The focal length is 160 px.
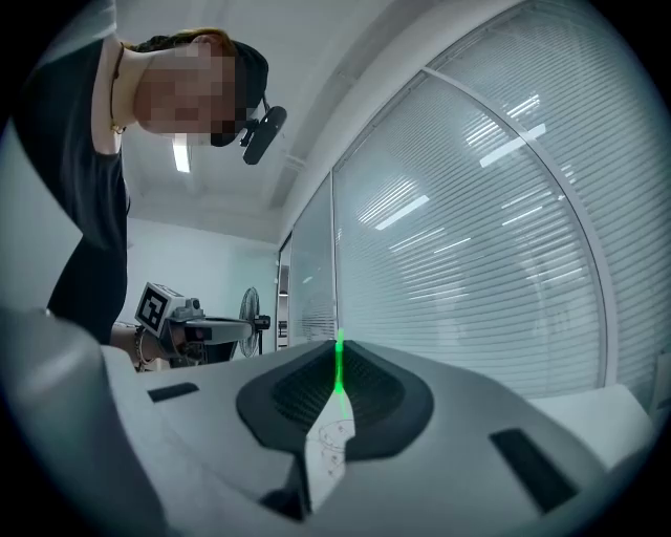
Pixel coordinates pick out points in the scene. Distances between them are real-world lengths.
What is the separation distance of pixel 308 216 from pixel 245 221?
1.861 meters

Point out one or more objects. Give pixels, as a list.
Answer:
- green stick (339, 370)

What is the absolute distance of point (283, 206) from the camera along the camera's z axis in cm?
314.0

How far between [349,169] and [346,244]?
617 millimetres

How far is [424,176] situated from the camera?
56.9cm

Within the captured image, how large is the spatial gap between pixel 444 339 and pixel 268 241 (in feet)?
9.790

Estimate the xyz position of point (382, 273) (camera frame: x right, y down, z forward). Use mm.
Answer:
(203, 35, 716)

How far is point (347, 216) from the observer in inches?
40.22

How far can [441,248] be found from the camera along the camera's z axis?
491 millimetres

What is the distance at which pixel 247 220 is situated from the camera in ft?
9.080

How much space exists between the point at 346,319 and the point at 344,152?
4.119 ft

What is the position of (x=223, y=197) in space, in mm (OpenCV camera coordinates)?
(-2277, -1357, 2614)

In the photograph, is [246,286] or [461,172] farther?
[246,286]

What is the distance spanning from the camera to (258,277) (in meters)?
2.535

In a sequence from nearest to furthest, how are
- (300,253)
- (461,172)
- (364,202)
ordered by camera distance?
(461,172) → (364,202) → (300,253)

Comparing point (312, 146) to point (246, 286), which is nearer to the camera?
point (312, 146)

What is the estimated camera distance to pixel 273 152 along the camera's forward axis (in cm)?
192.3

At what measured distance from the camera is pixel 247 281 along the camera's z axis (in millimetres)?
2433
